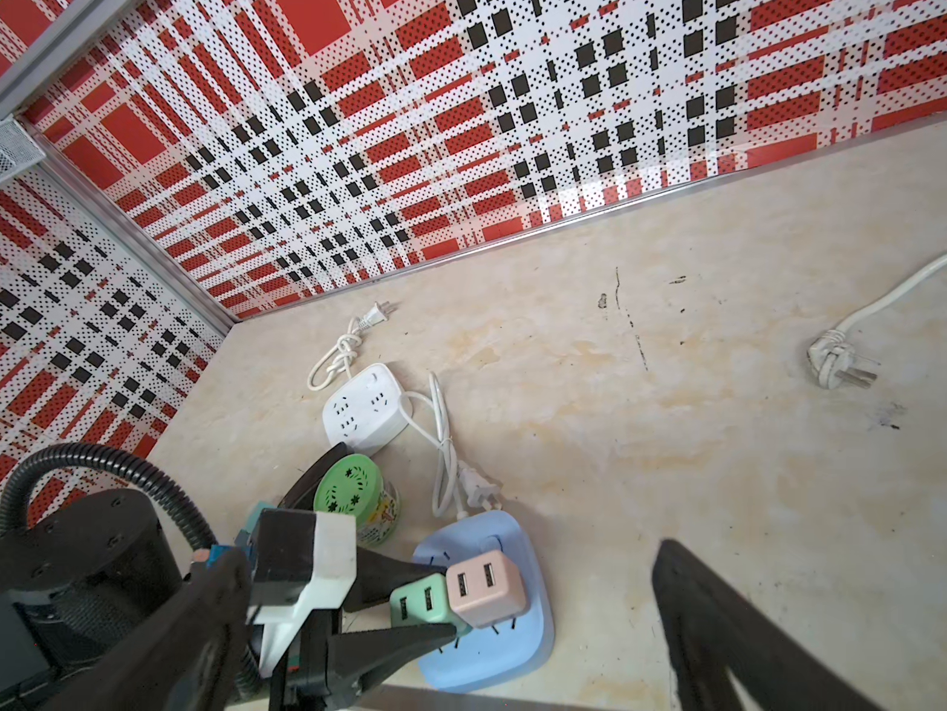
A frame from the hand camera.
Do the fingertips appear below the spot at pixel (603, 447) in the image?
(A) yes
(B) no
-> A
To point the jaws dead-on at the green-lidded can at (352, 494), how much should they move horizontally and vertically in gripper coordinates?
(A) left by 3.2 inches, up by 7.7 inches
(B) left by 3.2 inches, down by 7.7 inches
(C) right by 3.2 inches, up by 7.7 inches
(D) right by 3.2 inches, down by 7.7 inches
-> B
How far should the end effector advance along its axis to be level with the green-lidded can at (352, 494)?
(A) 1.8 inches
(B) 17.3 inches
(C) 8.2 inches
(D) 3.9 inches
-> C
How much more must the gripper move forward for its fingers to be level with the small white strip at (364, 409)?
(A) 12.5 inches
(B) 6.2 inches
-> A
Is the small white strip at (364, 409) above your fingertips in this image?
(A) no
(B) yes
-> B
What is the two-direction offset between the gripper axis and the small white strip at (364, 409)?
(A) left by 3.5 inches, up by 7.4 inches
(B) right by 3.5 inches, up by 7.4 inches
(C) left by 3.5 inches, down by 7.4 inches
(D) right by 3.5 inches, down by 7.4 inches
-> C
